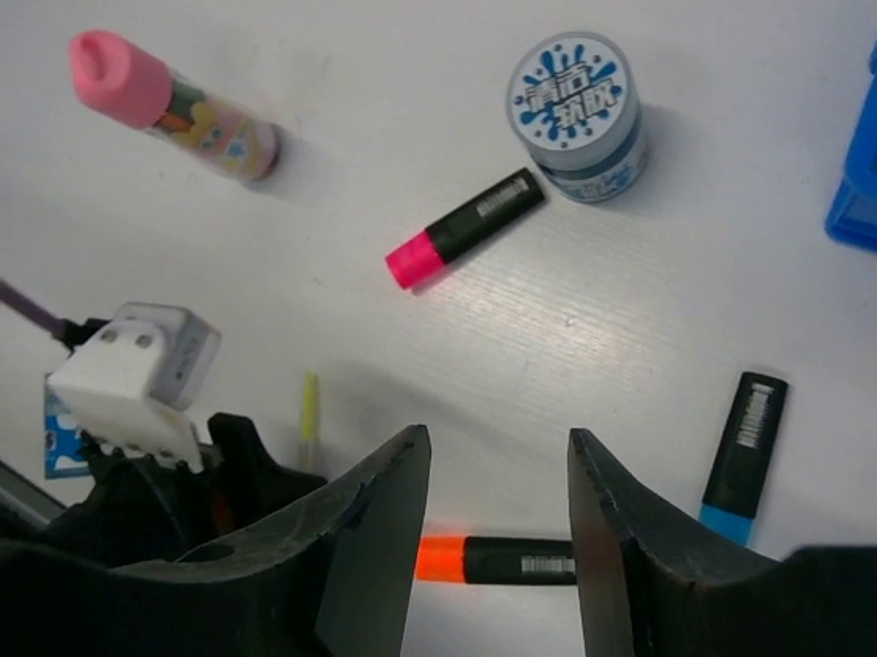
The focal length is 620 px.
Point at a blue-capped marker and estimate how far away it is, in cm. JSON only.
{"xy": [743, 460], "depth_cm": 31.5}
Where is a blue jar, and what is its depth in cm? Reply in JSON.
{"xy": [574, 109], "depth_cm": 29.8}
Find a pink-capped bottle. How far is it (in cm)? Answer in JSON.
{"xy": [120, 81], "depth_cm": 32.1}
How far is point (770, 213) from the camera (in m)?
0.334
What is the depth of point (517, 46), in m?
0.386
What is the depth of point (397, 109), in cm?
40.9
